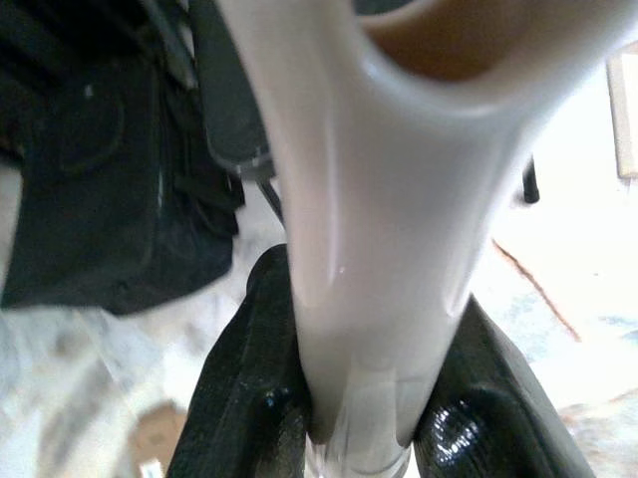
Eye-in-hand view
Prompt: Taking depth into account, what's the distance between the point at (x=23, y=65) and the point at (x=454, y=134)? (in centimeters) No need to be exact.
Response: 114 cm

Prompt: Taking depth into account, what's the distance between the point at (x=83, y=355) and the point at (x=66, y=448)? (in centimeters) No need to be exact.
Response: 21 cm

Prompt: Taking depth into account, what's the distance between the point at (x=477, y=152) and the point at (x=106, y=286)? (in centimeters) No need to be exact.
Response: 84 cm

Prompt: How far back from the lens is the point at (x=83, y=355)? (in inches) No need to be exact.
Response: 39 in

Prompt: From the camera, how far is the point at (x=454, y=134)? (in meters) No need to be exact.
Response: 0.05 m

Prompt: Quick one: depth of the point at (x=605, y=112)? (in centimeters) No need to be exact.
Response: 73 cm

